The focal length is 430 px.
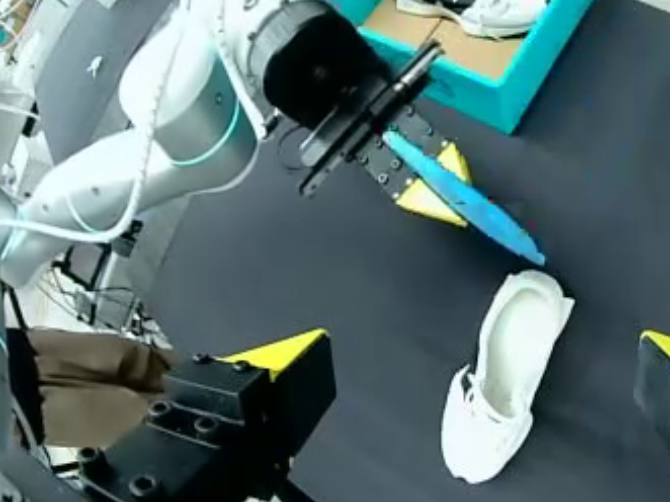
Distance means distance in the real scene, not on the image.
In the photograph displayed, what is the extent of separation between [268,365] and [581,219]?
521 millimetres

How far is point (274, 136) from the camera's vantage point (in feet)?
2.497

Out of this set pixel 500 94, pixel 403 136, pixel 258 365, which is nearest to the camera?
pixel 258 365

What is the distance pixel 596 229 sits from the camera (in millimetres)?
473

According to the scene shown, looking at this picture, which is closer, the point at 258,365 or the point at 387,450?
the point at 258,365

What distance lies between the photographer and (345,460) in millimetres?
612

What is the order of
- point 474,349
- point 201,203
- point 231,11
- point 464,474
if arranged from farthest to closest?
point 201,203, point 474,349, point 464,474, point 231,11

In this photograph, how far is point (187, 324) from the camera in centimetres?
81.1

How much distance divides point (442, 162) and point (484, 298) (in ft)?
1.119

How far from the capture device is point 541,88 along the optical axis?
530 millimetres

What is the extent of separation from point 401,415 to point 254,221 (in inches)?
15.93

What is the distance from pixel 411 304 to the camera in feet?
1.929

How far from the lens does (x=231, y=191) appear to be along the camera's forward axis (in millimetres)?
795

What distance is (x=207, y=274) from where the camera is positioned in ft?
2.612

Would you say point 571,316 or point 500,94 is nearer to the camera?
point 500,94

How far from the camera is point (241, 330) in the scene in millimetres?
735

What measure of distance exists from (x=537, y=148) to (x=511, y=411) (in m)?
0.357

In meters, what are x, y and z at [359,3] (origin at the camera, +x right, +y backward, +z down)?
(0.017, -0.667, -0.432)

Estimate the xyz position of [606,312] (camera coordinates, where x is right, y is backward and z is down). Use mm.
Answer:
(332, -455, 90)

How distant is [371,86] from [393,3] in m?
0.545

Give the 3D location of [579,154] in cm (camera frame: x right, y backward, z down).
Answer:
(32.7, -49.3, -12.8)

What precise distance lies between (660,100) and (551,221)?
0.248 meters

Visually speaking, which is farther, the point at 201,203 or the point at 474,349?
the point at 201,203
